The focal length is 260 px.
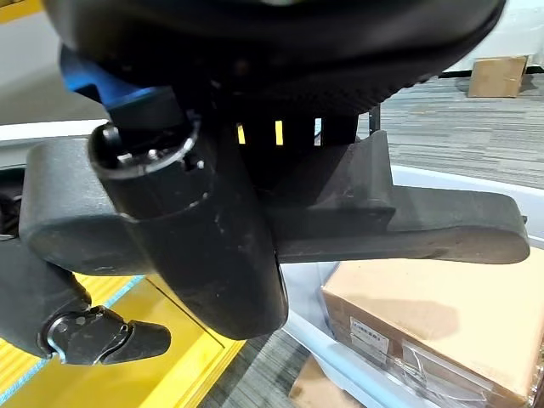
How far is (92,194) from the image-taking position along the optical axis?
2.62 inches

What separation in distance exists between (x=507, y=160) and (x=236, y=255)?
1.364 m

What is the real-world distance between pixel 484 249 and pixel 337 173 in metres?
0.063

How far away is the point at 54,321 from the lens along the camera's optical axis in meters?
0.113

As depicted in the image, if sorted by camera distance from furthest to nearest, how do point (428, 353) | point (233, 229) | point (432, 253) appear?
1. point (428, 353)
2. point (432, 253)
3. point (233, 229)

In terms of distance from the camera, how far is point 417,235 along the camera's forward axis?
0.081 m

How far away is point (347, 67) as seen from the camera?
0.166 feet

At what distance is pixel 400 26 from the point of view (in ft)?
0.144

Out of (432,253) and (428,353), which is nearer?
(432,253)

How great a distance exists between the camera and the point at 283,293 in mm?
84

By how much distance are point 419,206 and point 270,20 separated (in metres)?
0.069

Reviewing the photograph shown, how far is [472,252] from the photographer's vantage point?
9.2cm

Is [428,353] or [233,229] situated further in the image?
[428,353]

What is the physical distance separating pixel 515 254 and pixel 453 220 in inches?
1.46

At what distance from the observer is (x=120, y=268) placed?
80 mm

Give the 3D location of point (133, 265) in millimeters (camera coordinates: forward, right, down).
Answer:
(78, -42, 16)

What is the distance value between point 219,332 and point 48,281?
7.8cm

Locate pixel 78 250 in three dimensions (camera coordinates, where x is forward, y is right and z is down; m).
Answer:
(0.074, -0.055, 0.011)

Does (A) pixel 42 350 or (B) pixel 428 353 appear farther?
(B) pixel 428 353

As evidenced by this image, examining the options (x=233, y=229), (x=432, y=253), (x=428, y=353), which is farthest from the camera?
(x=428, y=353)

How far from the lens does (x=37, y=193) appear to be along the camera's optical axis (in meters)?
0.069

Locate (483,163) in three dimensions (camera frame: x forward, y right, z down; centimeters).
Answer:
(104.7, 86.4, -20.1)

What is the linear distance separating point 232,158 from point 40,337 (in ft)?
0.418
